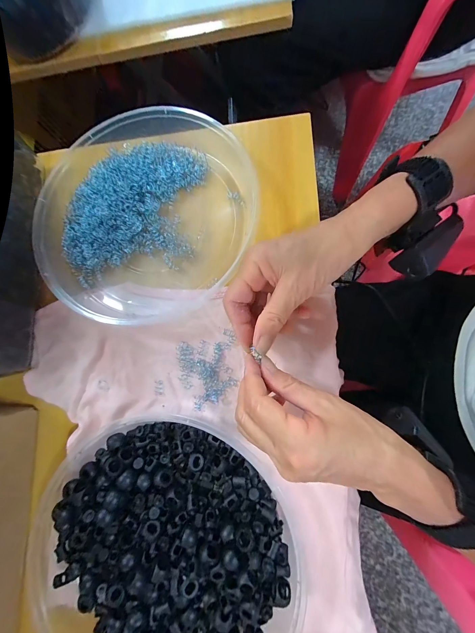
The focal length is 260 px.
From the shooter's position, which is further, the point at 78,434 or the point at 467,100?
the point at 467,100

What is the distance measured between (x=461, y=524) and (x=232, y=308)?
216 millimetres

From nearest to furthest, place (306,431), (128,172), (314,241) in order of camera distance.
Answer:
(306,431) < (314,241) < (128,172)

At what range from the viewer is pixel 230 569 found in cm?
21.9

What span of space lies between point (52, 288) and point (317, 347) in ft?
0.884

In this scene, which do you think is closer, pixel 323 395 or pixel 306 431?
pixel 306 431

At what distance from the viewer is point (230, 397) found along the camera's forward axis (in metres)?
0.263

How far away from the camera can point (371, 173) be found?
81.8 centimetres

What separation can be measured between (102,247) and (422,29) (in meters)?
0.570

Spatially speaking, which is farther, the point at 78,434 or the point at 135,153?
the point at 135,153

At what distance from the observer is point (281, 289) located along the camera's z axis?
0.199 meters

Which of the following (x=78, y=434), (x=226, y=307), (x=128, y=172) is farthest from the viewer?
(x=128, y=172)

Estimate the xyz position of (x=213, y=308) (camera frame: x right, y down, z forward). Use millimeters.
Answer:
(-26, -8, 274)

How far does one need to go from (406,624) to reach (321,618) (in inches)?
28.80

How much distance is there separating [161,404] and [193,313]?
0.324ft

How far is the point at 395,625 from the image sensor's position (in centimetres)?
64.0

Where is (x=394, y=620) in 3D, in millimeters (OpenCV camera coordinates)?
(387, 750, 643)

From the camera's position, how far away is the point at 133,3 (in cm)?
39.6

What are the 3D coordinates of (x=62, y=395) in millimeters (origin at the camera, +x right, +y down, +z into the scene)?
(-185, 83, 276)

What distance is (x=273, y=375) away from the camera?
0.205 m

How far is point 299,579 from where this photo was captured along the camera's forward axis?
20.8 cm

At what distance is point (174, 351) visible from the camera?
0.901 ft

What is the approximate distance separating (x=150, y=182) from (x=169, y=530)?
0.347 meters
